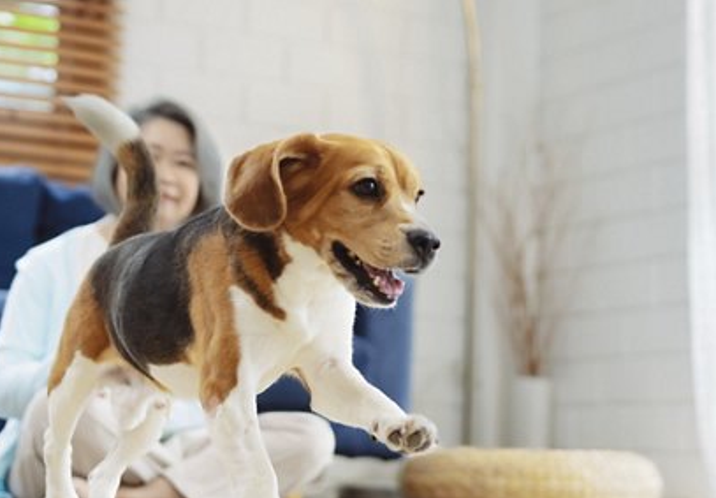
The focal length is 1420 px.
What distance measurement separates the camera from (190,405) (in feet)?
8.57

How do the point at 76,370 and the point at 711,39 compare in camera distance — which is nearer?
the point at 76,370

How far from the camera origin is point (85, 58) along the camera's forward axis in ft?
13.7

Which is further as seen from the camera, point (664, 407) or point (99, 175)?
point (664, 407)

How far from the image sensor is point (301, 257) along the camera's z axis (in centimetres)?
128

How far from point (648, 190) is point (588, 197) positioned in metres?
0.27

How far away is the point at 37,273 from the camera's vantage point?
8.06 ft

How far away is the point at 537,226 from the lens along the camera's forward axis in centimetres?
450

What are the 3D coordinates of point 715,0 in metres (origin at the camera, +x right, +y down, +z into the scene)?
(0.93, -0.64, 3.70)

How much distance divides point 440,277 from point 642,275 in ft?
2.46

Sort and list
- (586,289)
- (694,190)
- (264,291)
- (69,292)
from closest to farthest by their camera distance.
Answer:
(264,291) → (69,292) → (694,190) → (586,289)

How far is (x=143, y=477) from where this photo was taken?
2524mm

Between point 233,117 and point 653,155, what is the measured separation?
1.28m

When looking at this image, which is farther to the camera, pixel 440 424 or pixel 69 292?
pixel 440 424

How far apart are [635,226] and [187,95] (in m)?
1.41

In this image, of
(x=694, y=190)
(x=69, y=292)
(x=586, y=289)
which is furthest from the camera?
(x=586, y=289)

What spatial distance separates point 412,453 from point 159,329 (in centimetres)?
29

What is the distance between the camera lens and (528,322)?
444cm

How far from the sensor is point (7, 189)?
3.67 meters

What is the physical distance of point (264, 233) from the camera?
1284 mm

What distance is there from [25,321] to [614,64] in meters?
2.44

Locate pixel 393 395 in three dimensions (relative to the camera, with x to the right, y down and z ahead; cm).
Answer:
(8, 33, 325)

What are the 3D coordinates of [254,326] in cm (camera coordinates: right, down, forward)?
(-9, 7, 126)
